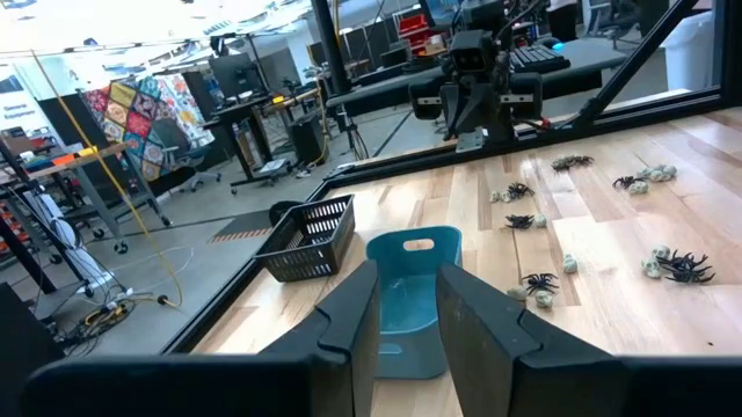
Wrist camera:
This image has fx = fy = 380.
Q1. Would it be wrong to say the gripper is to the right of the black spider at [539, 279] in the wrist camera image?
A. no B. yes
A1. B

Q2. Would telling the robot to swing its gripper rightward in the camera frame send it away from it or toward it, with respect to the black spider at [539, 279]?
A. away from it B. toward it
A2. B

